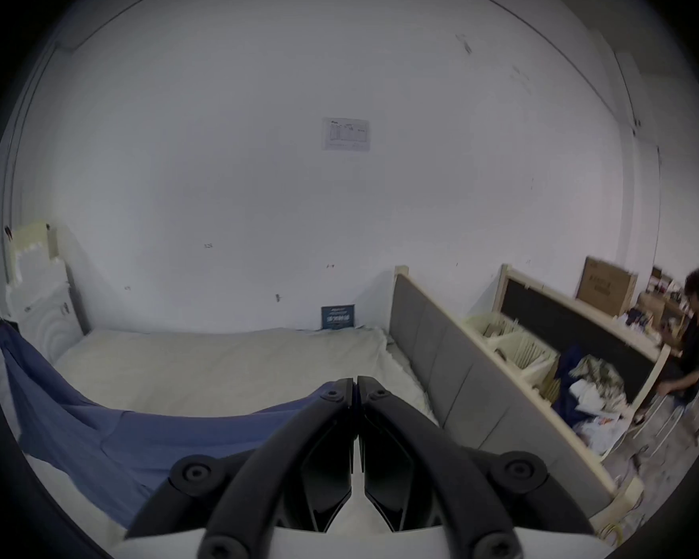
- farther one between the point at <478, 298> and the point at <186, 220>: The point at <478, 298>
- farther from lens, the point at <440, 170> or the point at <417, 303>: The point at <440, 170>
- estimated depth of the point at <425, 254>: 116.6 cm
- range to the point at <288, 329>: 115.7 cm
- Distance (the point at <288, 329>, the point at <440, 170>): 115.8 cm
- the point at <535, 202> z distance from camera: 117.9 cm
